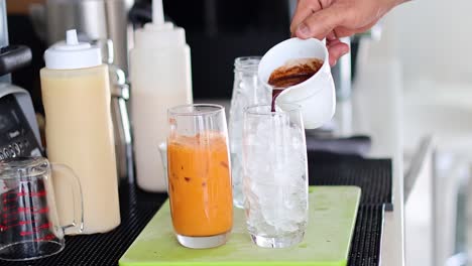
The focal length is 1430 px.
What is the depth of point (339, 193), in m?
1.71
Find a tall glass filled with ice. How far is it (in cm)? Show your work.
Pixel: (274, 175)
Opposite edges: (268, 105), (277, 247)
Span in the image = √((277 − 268)² + (247 − 105)²) = 142 px
True span ≈ 14.7 cm
Depth = focal length × true span ÷ span in the image = 1430 × 14.7 ÷ 142 = 148.0 cm
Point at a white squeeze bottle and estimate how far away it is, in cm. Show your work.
Pixel: (81, 131)
Opposite edges: (67, 32), (97, 232)
Span in the image = √((97 − 67)² + (232 − 32)²) = 202 px
True span ≈ 22.1 cm
Depth = focal length × true span ÷ span in the image = 1430 × 22.1 ÷ 202 = 156.5 cm
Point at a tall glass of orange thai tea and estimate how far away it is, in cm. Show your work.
Pixel: (200, 175)
Opposite edges: (196, 105), (204, 247)
Span in the image = √((204 − 196)² + (247 − 105)²) = 142 px
True span ≈ 14.8 cm
Depth = focal length × true span ÷ span in the image = 1430 × 14.8 ÷ 142 = 149.0 cm
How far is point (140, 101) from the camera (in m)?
1.74
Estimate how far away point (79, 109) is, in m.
1.56
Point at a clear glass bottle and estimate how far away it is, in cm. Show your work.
Pixel: (238, 103)
Opposite edges: (234, 204), (250, 56)
Span in the image = √((250 − 234)² + (204 − 56)²) = 149 px
True span ≈ 17.3 cm
Depth = focal length × true span ÷ span in the image = 1430 × 17.3 ÷ 149 = 166.0 cm
